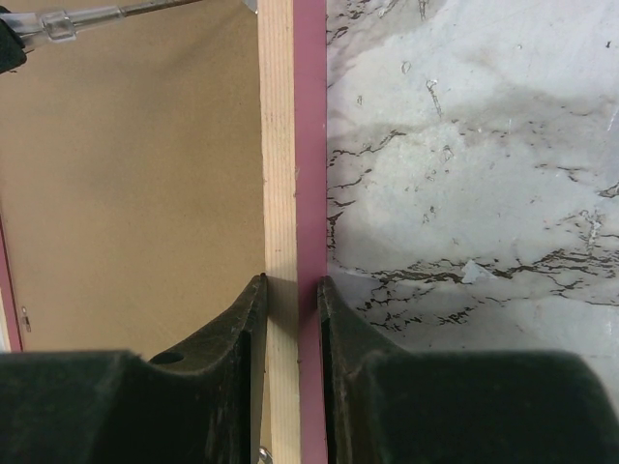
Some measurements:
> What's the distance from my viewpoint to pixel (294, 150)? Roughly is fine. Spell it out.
One hundred twenty-eight millimetres.
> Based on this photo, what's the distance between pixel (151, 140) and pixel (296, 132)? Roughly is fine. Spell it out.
Ninety-seven millimetres.
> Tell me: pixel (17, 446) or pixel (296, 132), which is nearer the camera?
Pixel (17, 446).
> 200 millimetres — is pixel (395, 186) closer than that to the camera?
Yes.
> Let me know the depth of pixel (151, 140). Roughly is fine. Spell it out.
One hundred eighty-nine millimetres.
